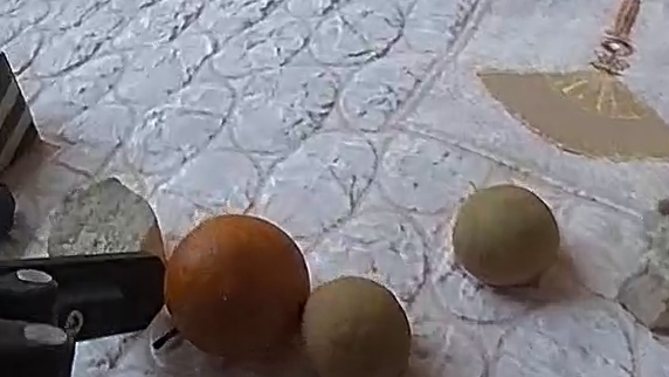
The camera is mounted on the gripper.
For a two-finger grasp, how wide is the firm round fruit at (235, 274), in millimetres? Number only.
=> 32
